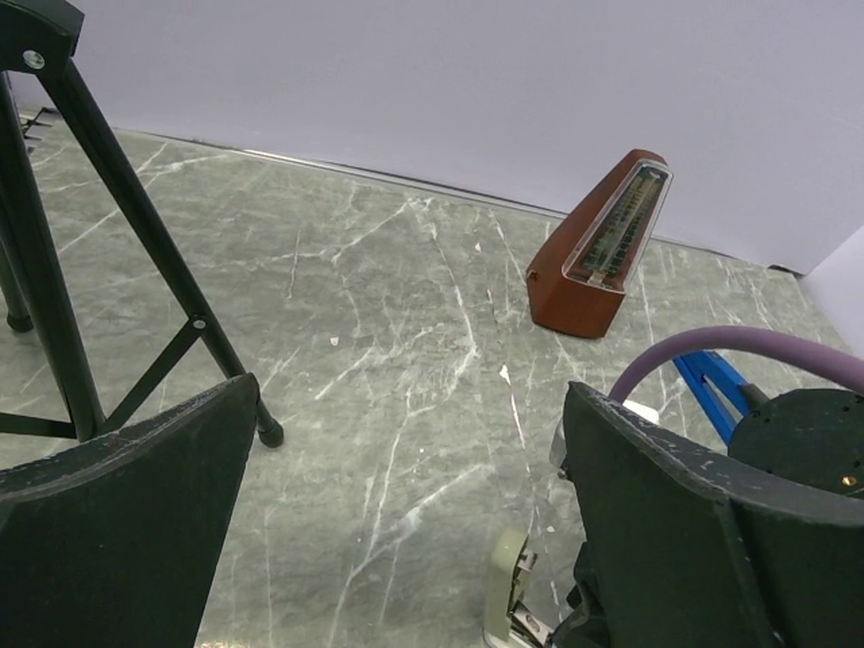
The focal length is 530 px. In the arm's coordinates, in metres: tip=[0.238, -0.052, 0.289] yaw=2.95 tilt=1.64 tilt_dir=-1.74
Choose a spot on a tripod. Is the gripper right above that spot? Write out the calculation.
Tripod: pixel (41, 30)
Where the gripper would land: (287, 634)
Offset right in the image ≈ -0.136 m
Offset up in the image ≈ 0.096 m
Image right, in the arm's axes = (cos(yaw), sin(yaw)) = (cos(2.95), sin(2.95)) = (-0.982, 0.190)
Image up, in the arm's axes = (-sin(yaw), cos(yaw)) = (-0.190, -0.982)
Move = offset right * image right + offset up * image up = -0.136 * (-0.982, 0.190) + 0.096 * (-0.190, -0.982) = (0.115, -0.120) m
Goal = tip + move = (0.238, -0.052) + (0.115, -0.120) = (0.353, -0.172) m
Distance to move = sqrt(0.115^2 + (-0.120)^2) = 0.166 m
Lined up (within 0.02 m)? 0.166 >= 0.02, so no
